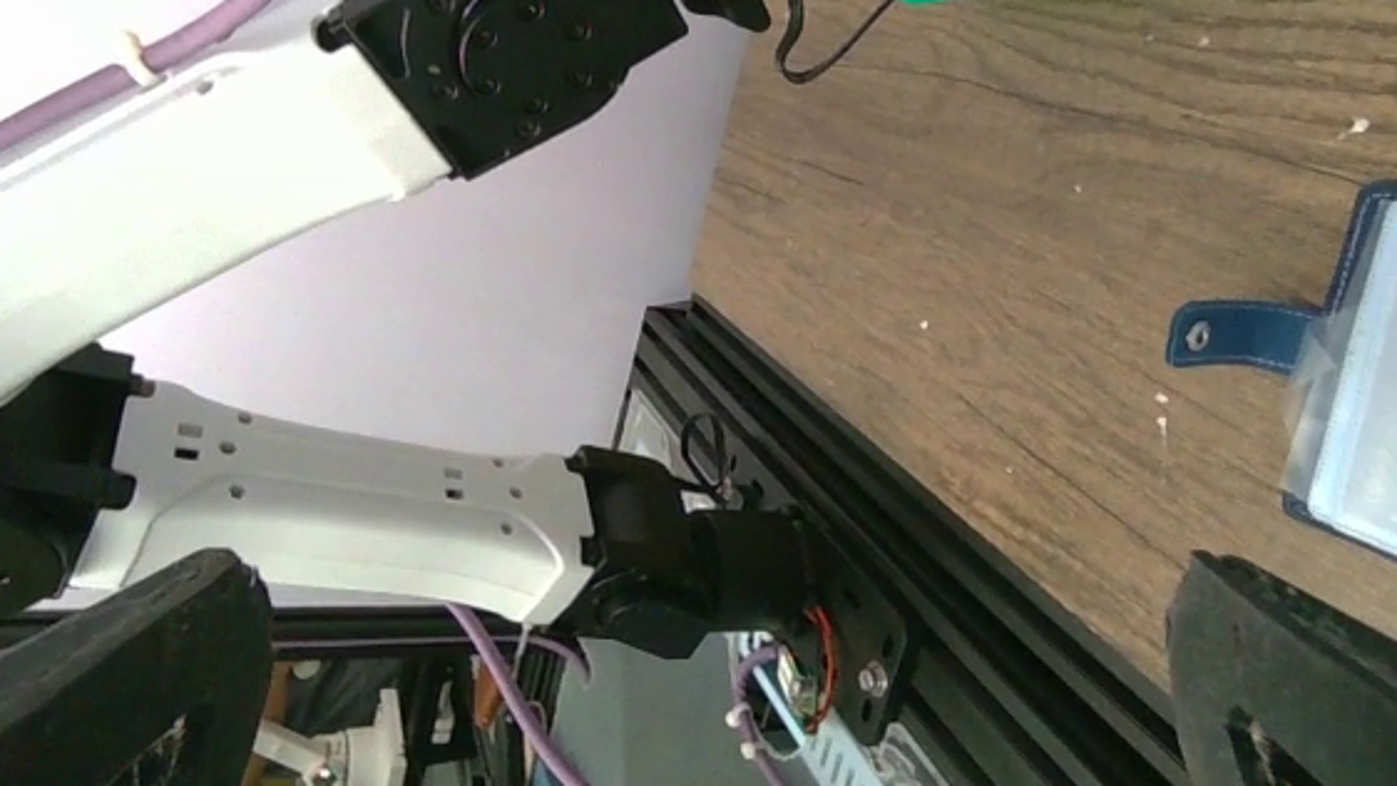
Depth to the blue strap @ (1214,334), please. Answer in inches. 12.1
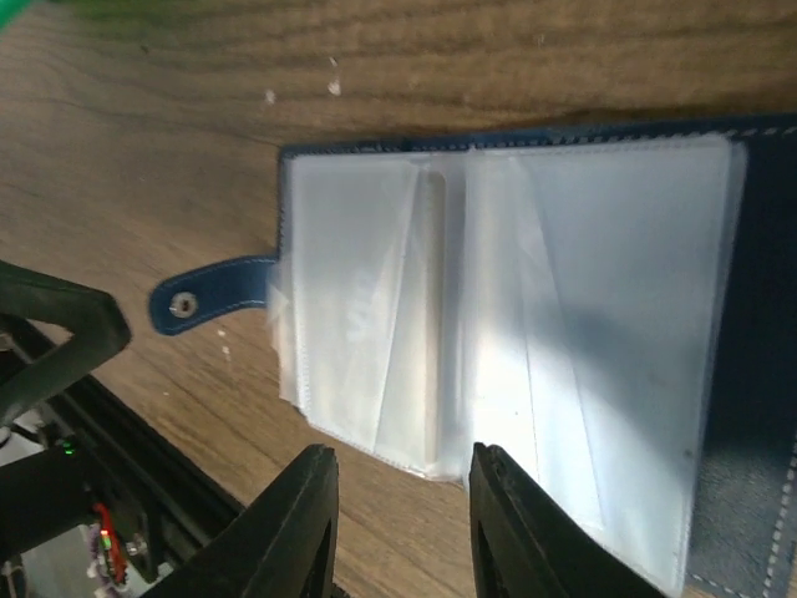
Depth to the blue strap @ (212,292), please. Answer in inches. 7.0
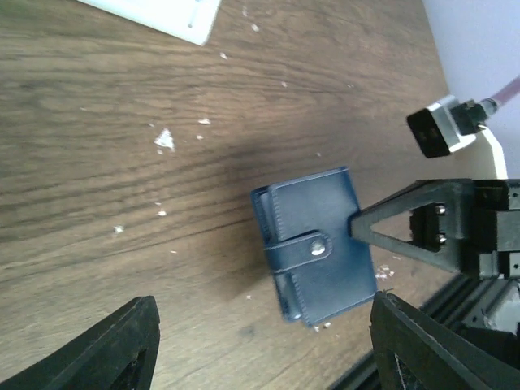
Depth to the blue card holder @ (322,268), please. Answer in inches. 9.0
